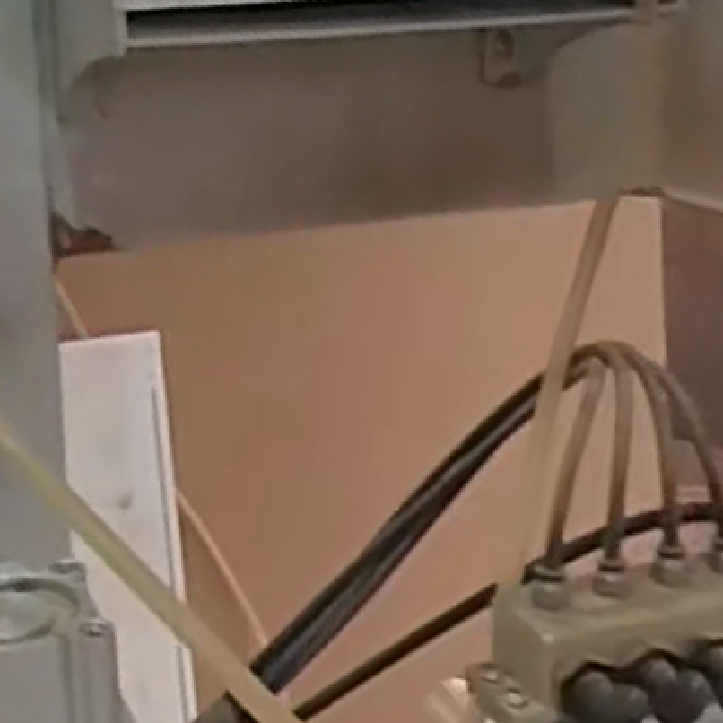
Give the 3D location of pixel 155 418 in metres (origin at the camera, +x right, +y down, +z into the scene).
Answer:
(-0.258, 0.072, 1.775)

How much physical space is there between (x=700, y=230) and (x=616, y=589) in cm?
233.2

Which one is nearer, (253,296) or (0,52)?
(0,52)

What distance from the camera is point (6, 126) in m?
0.651

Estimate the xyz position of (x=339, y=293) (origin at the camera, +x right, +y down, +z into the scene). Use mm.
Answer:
(-28, -84, 1765)

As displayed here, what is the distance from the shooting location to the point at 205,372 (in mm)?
1778

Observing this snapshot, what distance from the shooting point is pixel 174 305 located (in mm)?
1749

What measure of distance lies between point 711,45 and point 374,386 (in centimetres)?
108.4

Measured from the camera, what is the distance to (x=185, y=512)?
1.814 meters

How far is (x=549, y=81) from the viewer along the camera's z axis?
0.775 meters

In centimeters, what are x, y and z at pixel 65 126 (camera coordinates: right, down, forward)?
(-14.1, -11.2, 67.0)

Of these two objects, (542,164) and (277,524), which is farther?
(277,524)

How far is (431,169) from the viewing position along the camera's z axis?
2.521 feet

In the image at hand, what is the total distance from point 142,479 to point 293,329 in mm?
268

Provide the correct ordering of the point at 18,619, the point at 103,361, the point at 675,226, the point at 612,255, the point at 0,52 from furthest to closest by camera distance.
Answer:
the point at 675,226 > the point at 612,255 > the point at 103,361 > the point at 0,52 > the point at 18,619

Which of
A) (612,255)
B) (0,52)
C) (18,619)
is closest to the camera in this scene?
(18,619)

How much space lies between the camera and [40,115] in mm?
660

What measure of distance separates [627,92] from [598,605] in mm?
343

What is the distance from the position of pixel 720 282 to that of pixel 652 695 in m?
2.388

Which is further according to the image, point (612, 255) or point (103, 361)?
point (612, 255)

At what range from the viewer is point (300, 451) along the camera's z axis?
1818mm

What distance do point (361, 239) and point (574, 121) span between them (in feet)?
3.168

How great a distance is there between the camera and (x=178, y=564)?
1825 millimetres
